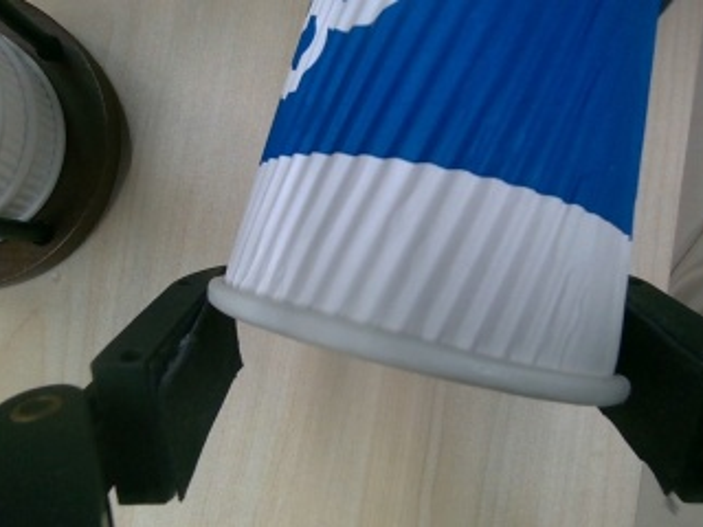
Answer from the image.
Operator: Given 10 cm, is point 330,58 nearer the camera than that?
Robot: Yes
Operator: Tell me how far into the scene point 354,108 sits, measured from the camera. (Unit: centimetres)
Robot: Maybe 6.3 cm.
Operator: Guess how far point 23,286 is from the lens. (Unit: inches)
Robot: About 6.9 in.
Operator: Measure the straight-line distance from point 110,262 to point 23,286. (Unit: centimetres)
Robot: They're about 3.3 cm apart.
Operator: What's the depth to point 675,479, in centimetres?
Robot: About 6.9 cm from the camera.
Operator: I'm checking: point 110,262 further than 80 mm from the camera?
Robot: Yes
